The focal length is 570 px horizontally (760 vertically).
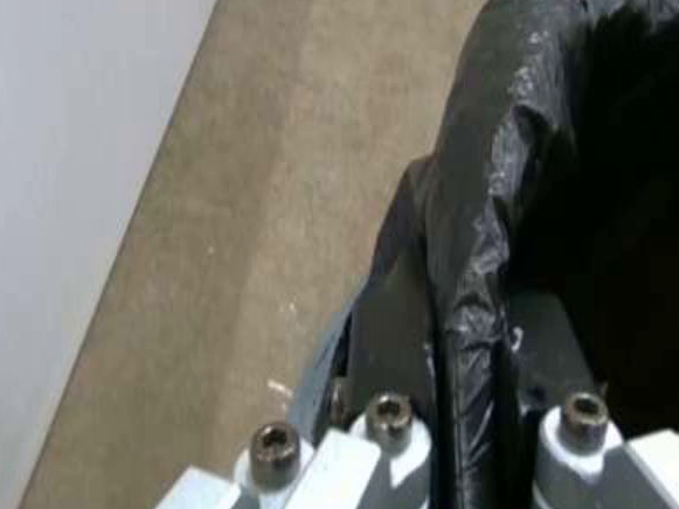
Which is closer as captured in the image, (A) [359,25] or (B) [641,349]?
(B) [641,349]

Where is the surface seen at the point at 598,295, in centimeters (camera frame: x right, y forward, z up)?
(9.2, 19.3, -1.1)

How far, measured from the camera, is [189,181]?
2.361ft

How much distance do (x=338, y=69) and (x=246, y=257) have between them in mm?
301

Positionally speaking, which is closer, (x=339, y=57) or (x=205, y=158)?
(x=205, y=158)

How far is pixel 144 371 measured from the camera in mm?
587

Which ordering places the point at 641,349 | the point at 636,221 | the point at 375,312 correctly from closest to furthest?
the point at 375,312 → the point at 636,221 → the point at 641,349

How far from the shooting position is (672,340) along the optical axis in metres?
0.200

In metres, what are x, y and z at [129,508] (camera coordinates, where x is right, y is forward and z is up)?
(-0.185, 0.520, -0.170)

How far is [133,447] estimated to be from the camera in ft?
1.798

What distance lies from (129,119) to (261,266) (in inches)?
7.08

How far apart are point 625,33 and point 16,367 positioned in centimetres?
48.1

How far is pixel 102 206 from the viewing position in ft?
1.941

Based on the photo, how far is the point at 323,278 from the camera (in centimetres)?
66.9

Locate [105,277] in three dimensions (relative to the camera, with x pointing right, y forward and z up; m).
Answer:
(-0.239, 0.617, -0.019)

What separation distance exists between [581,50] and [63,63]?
471mm

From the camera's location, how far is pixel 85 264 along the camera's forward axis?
572mm

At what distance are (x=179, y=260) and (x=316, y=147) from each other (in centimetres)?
21.7

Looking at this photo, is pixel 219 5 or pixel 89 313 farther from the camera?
pixel 219 5

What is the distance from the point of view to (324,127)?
2.613 ft

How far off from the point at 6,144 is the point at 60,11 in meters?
0.101

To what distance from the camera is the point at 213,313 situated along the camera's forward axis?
63.0 centimetres

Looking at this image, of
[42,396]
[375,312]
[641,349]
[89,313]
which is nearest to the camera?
[375,312]
